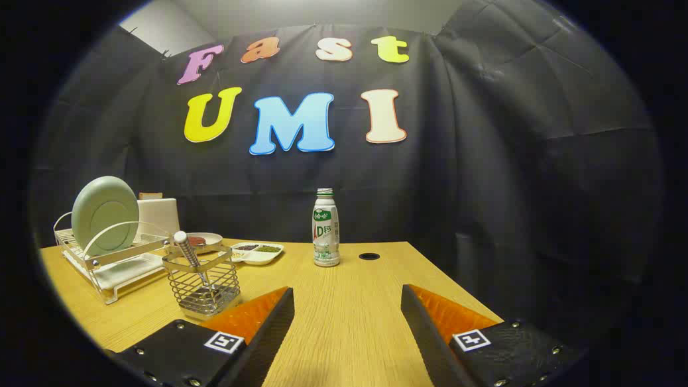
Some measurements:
1. Estimate the distance between the camera and the round dish @ [209, 238].
A: 64.2 centimetres B: 40.2 centimetres
A
2. does the surface at [504, 215] sit closer to the lens than the white-and-green bottle @ [325, 228] does
A: No B: Yes
A
3. The surface at [266, 289] or the small white divided dish @ [257, 252], which one's closer?
A: the surface at [266, 289] B: the small white divided dish @ [257, 252]
A
4. camera distance: the surface at [531, 199] less than the surface at [356, 232]?
A: No B: Yes
B
5. What's the camera depth reading for the surface at [195, 182]?
A: 83.4 centimetres B: 47.6 centimetres
A
